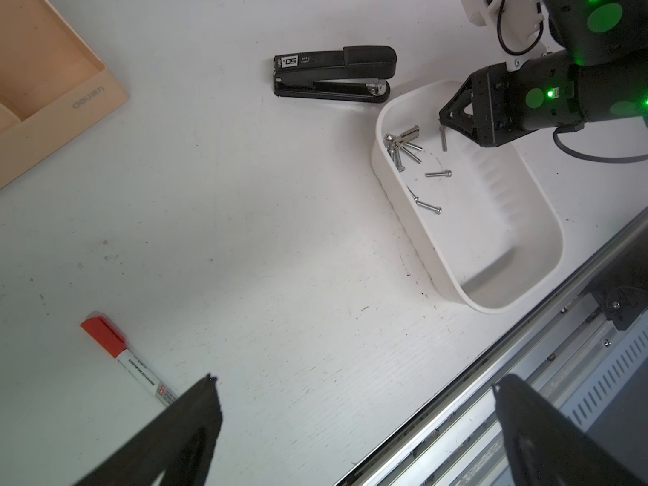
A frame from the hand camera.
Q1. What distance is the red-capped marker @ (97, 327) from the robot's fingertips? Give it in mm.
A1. The red-capped marker @ (97, 327) sits 294 millimetres from the gripper's fingertips.

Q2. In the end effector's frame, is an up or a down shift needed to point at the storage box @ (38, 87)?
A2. In the tool frame, the vertical direction toward the storage box @ (38, 87) is up.

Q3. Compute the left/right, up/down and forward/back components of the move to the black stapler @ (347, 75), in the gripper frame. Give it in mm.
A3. The fingertips will meet the black stapler @ (347, 75) after a gripper-frame move of 17 millimetres to the left, 85 millimetres up and 330 millimetres forward.

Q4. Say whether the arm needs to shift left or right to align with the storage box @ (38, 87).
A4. Measured against the claw, the storage box @ (38, 87) lies left.

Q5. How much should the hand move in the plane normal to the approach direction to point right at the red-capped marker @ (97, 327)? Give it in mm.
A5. To center the red-capped marker @ (97, 327) on the tool axis, the gripper moves 240 millimetres to the left and 106 millimetres down.

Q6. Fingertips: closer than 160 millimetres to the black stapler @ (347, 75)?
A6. No

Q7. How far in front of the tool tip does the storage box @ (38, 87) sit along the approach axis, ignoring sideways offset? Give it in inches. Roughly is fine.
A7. The forward offset of the storage box @ (38, 87) from the gripper's fingertips along the approach axis is 10 inches.

